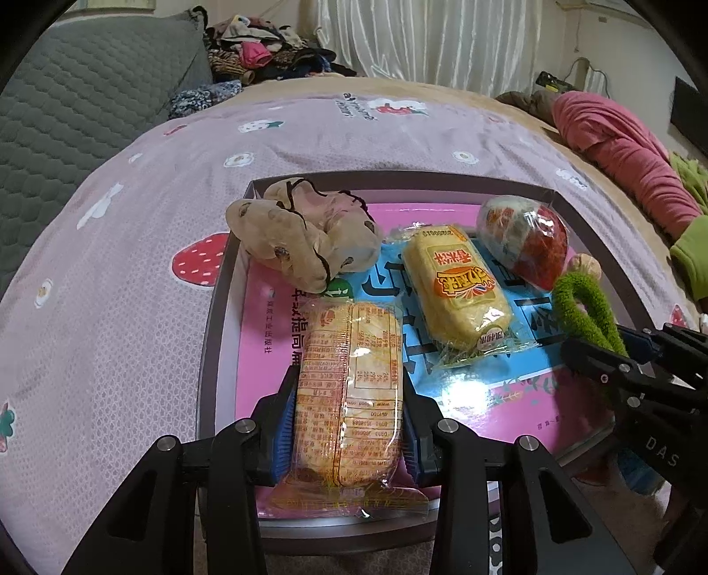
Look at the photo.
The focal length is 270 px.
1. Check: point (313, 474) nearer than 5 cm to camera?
No.
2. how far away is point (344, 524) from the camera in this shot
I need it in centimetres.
About 8.1 cm.
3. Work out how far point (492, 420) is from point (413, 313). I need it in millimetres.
About 75 mm.
